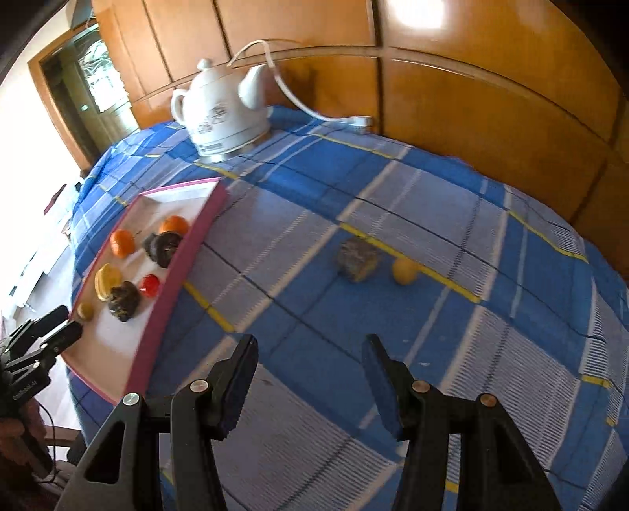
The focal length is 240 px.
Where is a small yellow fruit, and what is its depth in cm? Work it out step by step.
Position in the image: (405, 271)
Opposite edges: (399, 284), (411, 259)
Apparent size = √((411 - 399)² + (284 - 259)²) = 28 px
Physical size ≈ 2.4 cm
Depth = focal length · physical size / apparent size = 240 · 2.4 / 28 = 20.6 cm
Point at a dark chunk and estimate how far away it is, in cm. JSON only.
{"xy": [360, 260], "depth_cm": 19.6}
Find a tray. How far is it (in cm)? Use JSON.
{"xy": [185, 252], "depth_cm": 23.9}
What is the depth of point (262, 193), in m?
0.30
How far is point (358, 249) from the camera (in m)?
0.20
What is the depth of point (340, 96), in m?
0.36
